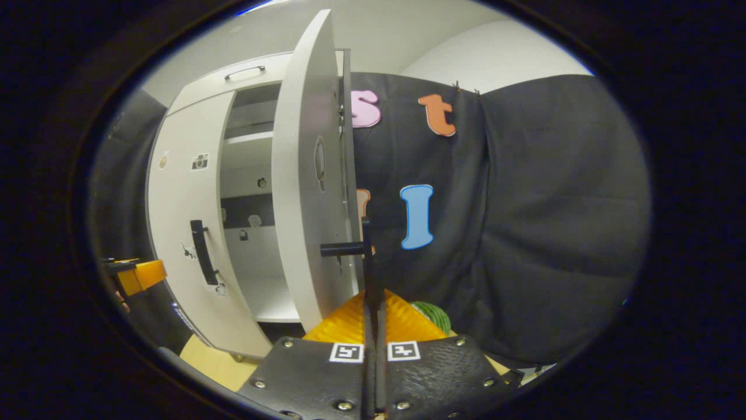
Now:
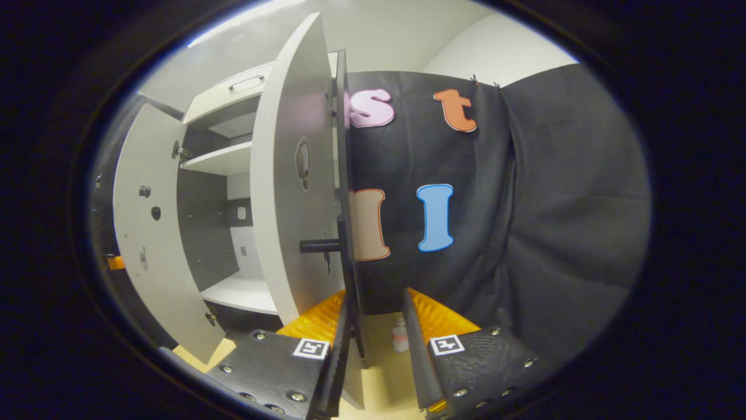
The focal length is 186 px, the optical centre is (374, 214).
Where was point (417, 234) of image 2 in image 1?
[400, 233]
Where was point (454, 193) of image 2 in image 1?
[434, 193]
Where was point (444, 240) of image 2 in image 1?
[425, 237]
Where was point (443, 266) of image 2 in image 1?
[424, 262]
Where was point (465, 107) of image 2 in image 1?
[446, 112]
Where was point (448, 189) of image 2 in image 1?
[428, 190]
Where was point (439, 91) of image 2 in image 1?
[424, 95]
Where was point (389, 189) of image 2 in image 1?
[374, 189]
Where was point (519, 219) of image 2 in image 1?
[493, 217]
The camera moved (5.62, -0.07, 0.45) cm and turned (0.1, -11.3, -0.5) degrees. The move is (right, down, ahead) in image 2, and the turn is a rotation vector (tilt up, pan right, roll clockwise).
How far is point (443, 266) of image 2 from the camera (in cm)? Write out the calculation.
Match in image 1: (424, 262)
Lens distortion: too large to triangulate
Depth: about 50.5 cm
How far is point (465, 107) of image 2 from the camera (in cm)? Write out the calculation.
Match in image 1: (446, 112)
Lens distortion: too large to triangulate
Depth: about 46.2 cm
